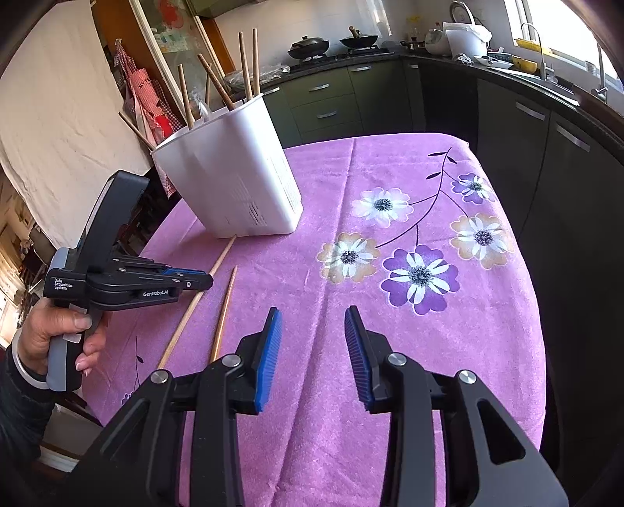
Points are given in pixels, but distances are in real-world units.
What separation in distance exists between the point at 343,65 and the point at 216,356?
176.7cm

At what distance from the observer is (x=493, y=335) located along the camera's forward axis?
14.1 cm

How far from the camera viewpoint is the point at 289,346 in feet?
0.639

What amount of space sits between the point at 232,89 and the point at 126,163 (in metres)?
1.012

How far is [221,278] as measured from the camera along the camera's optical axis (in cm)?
27.5

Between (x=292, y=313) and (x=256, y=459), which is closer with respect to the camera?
(x=256, y=459)

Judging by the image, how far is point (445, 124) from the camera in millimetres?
1026

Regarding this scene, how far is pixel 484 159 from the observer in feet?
2.546

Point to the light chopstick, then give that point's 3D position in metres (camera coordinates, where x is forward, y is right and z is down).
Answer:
[218,262], at (0.292, -0.117, 0.006)

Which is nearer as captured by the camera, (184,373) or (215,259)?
(184,373)

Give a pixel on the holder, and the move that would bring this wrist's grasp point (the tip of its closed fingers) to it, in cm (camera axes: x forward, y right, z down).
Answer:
[230, 183], offset (10.8, -8.5, -11.4)

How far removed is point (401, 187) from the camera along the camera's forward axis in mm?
285

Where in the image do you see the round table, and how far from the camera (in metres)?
(474,331), 0.150 metres

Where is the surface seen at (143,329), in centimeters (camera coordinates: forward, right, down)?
(26.0, -22.7, 9.8)

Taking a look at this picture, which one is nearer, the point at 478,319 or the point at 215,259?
the point at 478,319

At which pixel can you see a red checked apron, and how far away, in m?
[144,98], 0.822 m

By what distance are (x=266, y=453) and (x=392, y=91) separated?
6.290 feet

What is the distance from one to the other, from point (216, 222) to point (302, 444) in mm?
273

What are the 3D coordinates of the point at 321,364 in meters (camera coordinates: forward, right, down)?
(0.177, 0.010, 0.084)

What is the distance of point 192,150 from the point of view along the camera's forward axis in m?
0.207

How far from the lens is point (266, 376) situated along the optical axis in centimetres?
8.1
